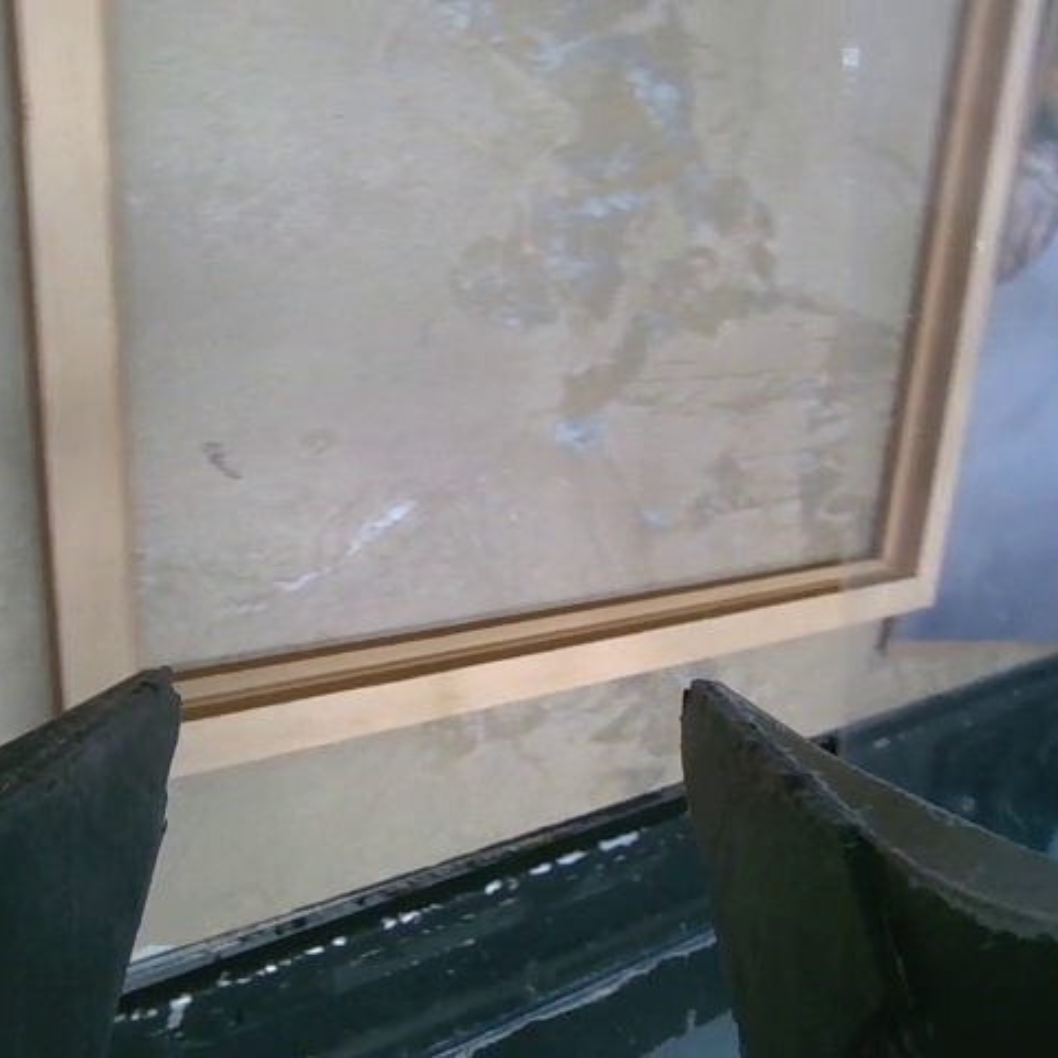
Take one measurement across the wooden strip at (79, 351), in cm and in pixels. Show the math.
Real size ≈ 1.7 cm
Edges: (36, 354), (117, 349)
Size in the image = √((117 − 36)² + (354 − 349)²) = 81 px
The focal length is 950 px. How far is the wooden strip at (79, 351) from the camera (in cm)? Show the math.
Distance from the camera = focal length × real size ÷ size in the image = 950 × 1.7 ÷ 81 = 19.9 cm
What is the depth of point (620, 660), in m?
0.314
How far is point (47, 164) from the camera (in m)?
0.195
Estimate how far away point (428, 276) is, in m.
0.256
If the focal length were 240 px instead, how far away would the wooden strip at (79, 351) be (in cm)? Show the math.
Distance from the camera = focal length × real size ÷ size in the image = 240 × 1.7 ÷ 81 = 5.0 cm
